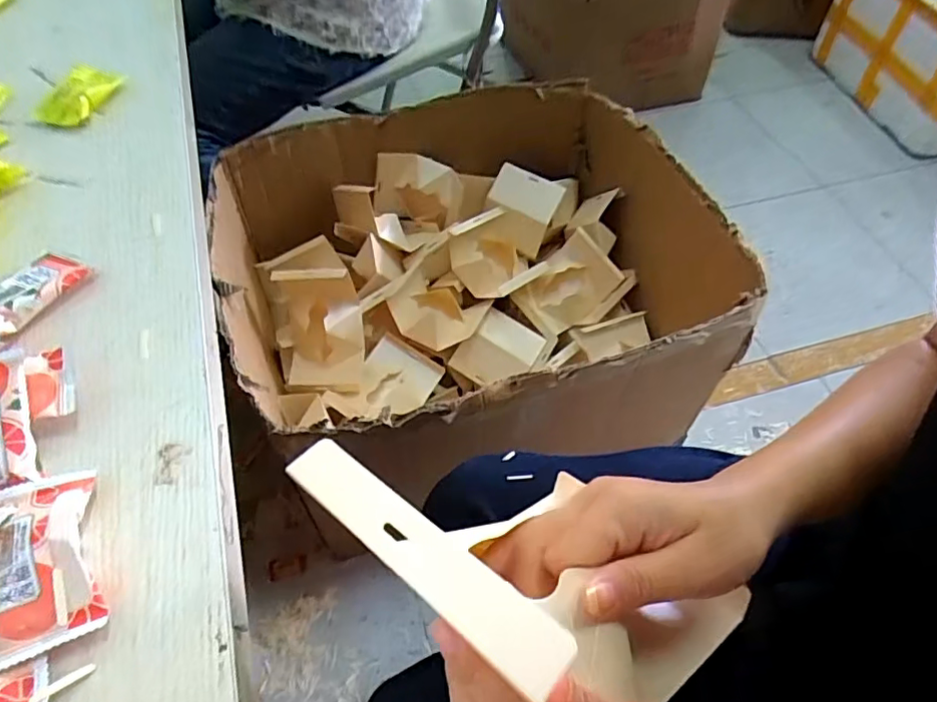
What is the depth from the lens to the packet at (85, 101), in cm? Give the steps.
Edge pixels: (48, 126), (105, 71)
Real size across the line of sight ≈ 5.8 cm
Size in pixels = √((105 − 48)² + (126 − 71)²) = 79 px
Focal length ≈ 580 px
Distance from the camera = focal length × real size / size in pixels = 580 × 5.8 / 79 = 42.6 cm
